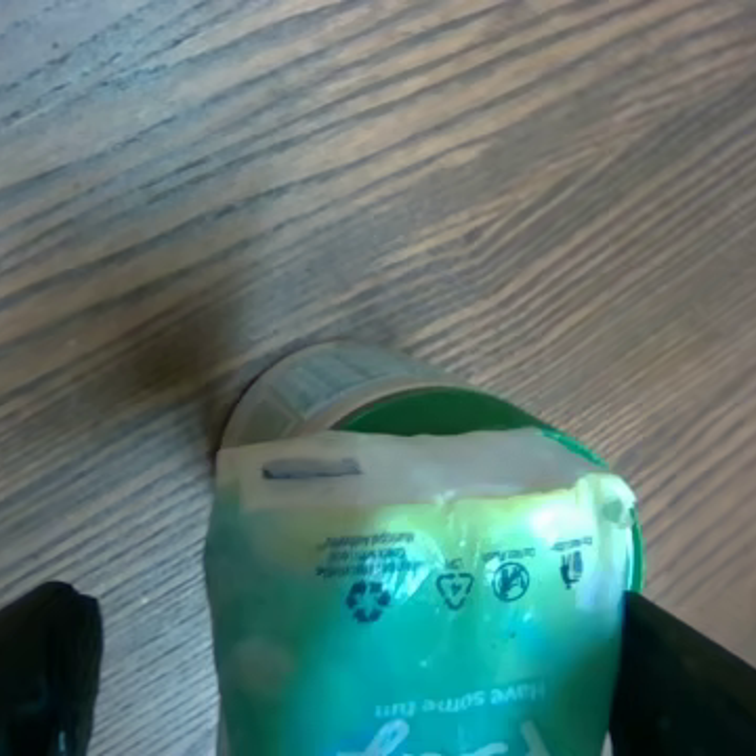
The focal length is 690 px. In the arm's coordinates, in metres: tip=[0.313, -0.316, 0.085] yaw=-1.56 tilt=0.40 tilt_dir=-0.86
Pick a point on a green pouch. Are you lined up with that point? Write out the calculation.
Green pouch: at (427, 610)
Going straight down, the gripper lands at: (334, 620)
Gap right in the picture ≈ 0.004 m
Gap up in the picture ≈ 0.013 m
Picture right, in the arm's axes = (cos(yaw), sin(yaw)) = (cos(-1.56), sin(-1.56)) = (0.011, -1.000)
Picture up, in the arm's axes = (-sin(yaw), cos(yaw)) = (1.000, 0.011)
Move = gap right × picture right + gap up × picture up = 0.004 × (0.011, -1.000) + 0.013 × (1.000, 0.011) = (0.013, -0.004) m
New position = tip + move = (0.313, -0.316) + (0.013, -0.004) = (0.326, -0.320) m
Length of the move = √(0.013² + (-0.004)²) = 0.014 m
Lined up (within 0.02 m)? 0.014 < 0.02, so yes
